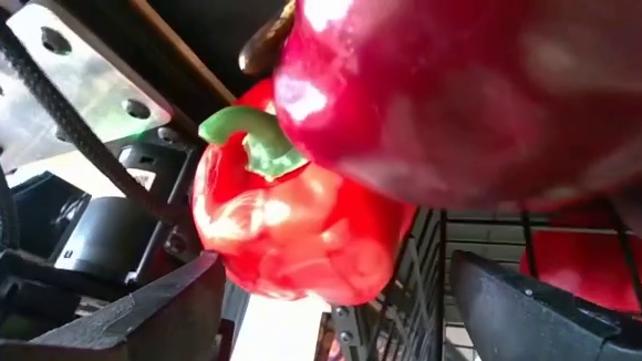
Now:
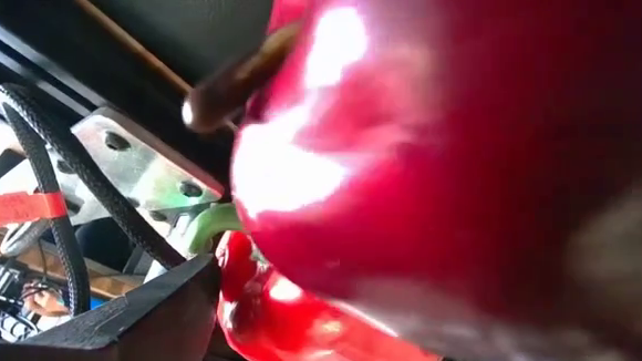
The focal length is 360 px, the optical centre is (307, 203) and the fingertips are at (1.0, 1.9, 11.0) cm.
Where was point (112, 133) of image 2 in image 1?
[51, 29]
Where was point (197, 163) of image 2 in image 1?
[142, 75]
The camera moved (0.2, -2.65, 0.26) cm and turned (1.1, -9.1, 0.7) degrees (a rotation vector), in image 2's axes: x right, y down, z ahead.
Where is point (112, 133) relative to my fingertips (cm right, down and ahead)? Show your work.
Same point in image 1: (51, 29)
Lens distortion: small
Corrected for the turn = (51, 29) rotated by (-1.1, 9.1, -0.7) degrees = (129, 55)
Shift in y = 55 - 133 = -78 px
Pixels from centre = 55 - 203 = -148 px
Depth = (focal length · move down - pixels from centre · move ahead) / shift = (360 · (-2.65) - (-148) · 0.26) / (-78) = (-954 - (-38.48)) / (-78) = -915.52 / (-78) = 11.7 cm
Right of the camera = (x - centre x) · depth / focal length = (112 - 307) · 11.7 / 360 = -6.3 cm
Down from the camera = (y - centre y) · depth / focal length = (133 - 203) · 11.7 / 360 = -2.3 cm
Offset = (right, down, depth) - fingertips = (-6.3, -2.3, 11.7) - (1.0, 1.9, 11.0) = (-7.3, -4.2, 0.7) cm
Is that point where the fingertips would close? no
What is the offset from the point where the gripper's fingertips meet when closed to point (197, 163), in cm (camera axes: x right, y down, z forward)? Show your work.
Same point in image 1: (142, 75)
Lens distortion: small
Corrected for the turn = (142, 75) rotated by (-1.1, 9.1, -0.7) degrees = (206, 91)
Shift in y = 91 - 163 = -72 px
Pixels from centre = 91 - 203 = -112 px
Depth = (focal length · move down - pixels from centre · move ahead) / shift = (360 · (-2.65) - (-112) · 0.26) / (-72) = (-954 - (-29.12)) / (-72) = -924.88 / (-72) = 12.8 cm
Right of the camera = (x - centre x) · depth / focal length = (197 - 307) · 12.8 / 360 = -3.9 cm
Down from the camera = (y - centre y) · depth / focal length = (163 - 203) · 12.8 / 360 = -1.4 cm
Offset = (right, down, depth) - fingertips = (-3.9, -1.4, 12.8) - (1.0, 1.9, 11.0) = (-4.9, -3.3, 1.8) cm
Is that point where the fingertips would close? no
